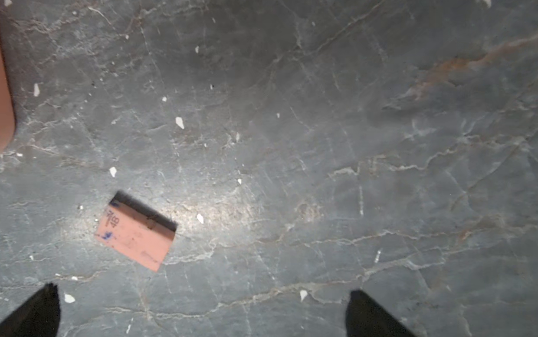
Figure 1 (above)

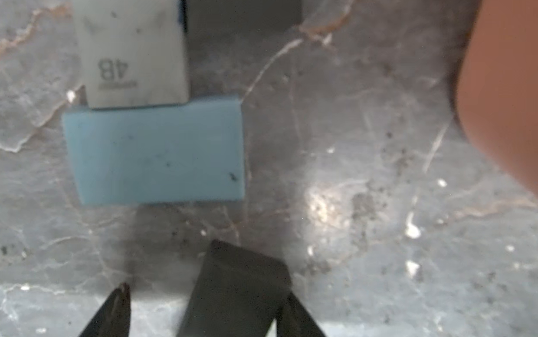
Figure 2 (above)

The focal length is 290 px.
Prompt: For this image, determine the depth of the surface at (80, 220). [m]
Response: 0.085

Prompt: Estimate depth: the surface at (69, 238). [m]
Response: 0.087

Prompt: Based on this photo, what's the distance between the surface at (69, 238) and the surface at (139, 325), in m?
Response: 0.039

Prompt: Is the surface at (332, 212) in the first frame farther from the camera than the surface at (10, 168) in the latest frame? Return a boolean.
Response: true

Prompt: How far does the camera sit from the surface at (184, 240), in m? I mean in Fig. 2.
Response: 0.092

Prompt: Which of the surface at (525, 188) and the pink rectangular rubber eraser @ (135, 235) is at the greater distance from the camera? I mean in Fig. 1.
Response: surface at (525, 188)

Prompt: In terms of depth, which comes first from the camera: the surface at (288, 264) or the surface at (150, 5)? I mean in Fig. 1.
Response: surface at (150, 5)

